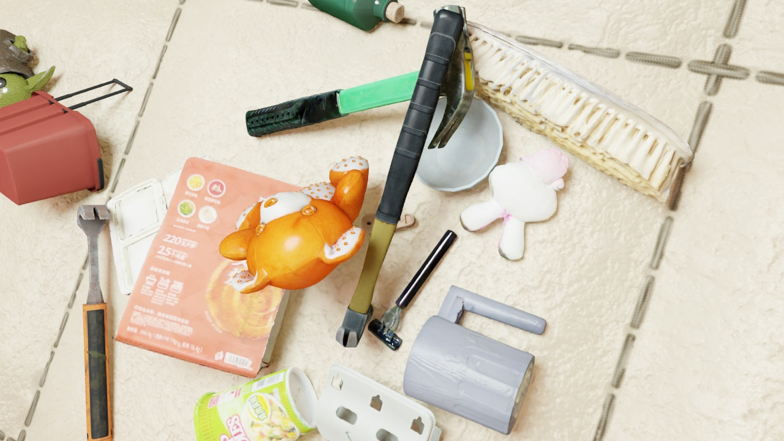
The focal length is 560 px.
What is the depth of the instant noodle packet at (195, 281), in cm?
64.3
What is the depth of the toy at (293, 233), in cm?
55.3
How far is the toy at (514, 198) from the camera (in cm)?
56.8
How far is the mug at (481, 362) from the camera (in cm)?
54.9
